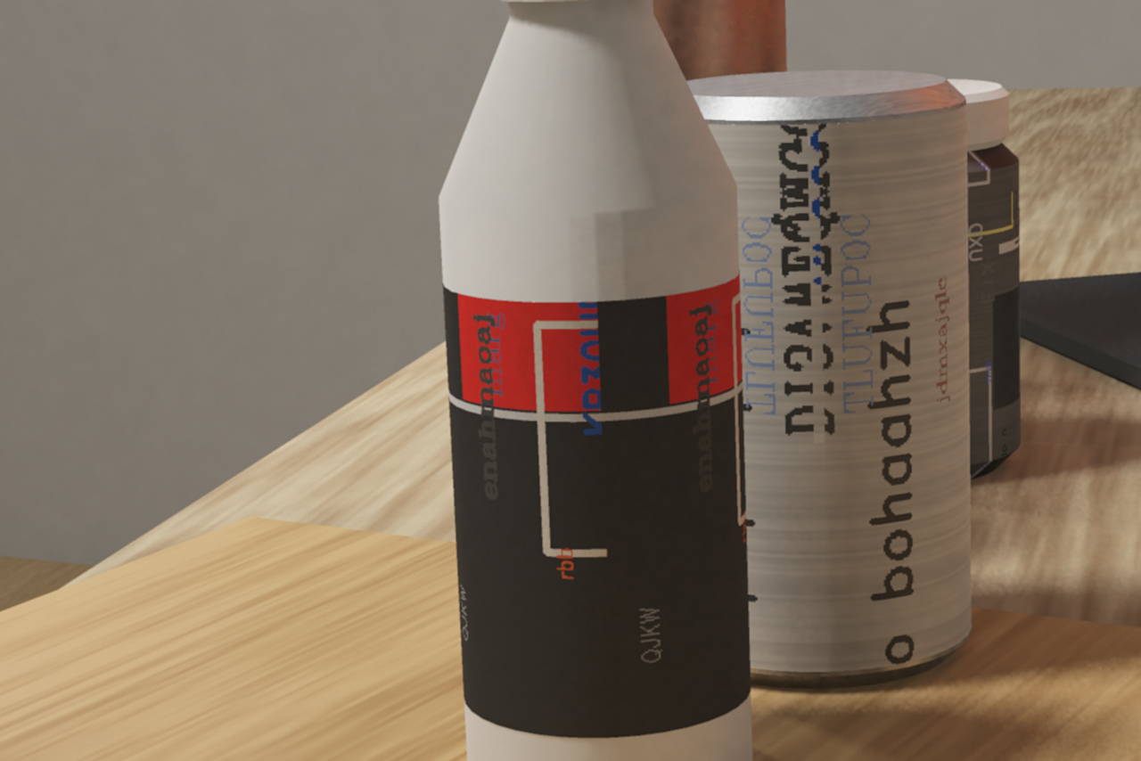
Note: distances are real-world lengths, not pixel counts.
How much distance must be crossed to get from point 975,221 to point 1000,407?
0.053 meters

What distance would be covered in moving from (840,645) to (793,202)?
92 mm

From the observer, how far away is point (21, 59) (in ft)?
12.341

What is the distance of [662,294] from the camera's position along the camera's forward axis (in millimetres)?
451

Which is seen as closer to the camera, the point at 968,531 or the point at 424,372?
the point at 968,531

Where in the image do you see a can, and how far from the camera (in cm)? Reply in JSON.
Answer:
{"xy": [851, 368], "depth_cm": 51.5}

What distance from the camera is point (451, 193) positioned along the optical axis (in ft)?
1.513

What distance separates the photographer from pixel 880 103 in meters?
0.509

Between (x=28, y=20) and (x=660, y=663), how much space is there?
11.233 feet

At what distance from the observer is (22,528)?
12.915 ft

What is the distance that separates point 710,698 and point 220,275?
326.4 cm

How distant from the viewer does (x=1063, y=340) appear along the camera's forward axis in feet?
2.808

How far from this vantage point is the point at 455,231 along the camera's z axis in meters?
0.460

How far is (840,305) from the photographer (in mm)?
512

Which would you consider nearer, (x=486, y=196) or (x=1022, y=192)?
(x=486, y=196)

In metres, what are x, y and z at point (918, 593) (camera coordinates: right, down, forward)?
(0.071, 0.044, 0.530)

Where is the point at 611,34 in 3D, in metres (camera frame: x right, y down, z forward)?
(0.007, -0.061, 0.452)

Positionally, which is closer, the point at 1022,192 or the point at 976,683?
the point at 976,683
